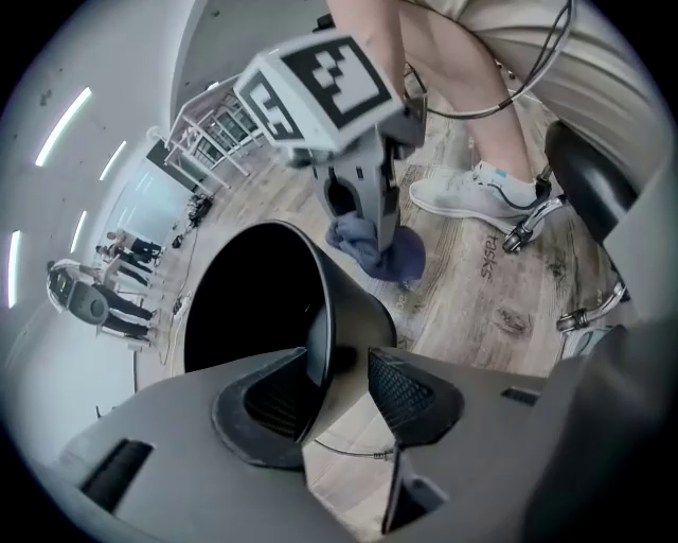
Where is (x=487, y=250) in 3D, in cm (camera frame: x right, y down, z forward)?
(30.5, -4.2, 26.0)

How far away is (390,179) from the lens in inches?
4.85

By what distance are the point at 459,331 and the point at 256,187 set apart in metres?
1.21

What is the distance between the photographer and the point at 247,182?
1.06 metres

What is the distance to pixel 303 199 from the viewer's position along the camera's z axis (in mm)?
595

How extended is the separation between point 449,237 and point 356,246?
28.5 centimetres

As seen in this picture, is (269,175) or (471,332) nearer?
(471,332)

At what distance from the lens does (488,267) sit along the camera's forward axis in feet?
0.82

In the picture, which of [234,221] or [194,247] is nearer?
[234,221]

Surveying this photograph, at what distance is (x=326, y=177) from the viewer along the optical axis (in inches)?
5.77

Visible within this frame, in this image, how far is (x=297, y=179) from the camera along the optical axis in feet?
2.28

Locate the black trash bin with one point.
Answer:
[355,302]

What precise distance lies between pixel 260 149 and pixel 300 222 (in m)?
1.69

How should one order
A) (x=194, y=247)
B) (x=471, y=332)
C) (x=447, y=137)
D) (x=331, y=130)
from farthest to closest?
(x=194, y=247) → (x=447, y=137) → (x=471, y=332) → (x=331, y=130)

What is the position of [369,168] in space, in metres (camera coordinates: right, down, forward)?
(0.021, -0.074, 0.102)

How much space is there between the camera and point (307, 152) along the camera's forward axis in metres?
0.11

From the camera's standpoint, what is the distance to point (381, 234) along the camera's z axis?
14.2 centimetres

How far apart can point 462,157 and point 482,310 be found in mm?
463
